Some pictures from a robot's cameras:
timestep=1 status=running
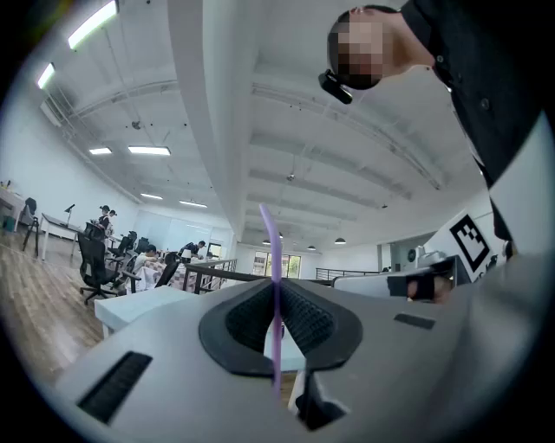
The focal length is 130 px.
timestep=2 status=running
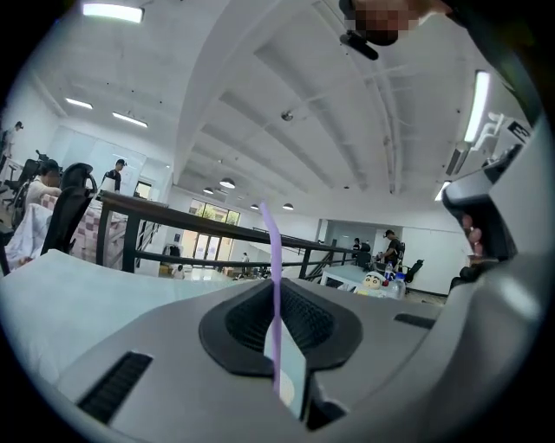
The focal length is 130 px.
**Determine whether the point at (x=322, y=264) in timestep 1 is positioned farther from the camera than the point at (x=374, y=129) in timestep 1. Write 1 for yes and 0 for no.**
1

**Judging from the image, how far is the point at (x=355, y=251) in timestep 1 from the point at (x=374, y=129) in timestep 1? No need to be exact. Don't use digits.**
Five hundred eighty-three centimetres.

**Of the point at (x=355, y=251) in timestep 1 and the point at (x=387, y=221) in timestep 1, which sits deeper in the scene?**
The point at (x=355, y=251) in timestep 1.

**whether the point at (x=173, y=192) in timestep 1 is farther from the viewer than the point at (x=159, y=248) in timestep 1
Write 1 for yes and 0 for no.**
1

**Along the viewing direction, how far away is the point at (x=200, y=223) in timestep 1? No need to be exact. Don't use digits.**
Five hundred twenty-nine centimetres.

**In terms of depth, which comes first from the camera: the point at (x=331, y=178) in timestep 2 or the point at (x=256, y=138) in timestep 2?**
The point at (x=256, y=138) in timestep 2.

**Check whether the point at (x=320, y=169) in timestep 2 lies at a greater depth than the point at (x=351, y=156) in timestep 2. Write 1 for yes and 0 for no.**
1

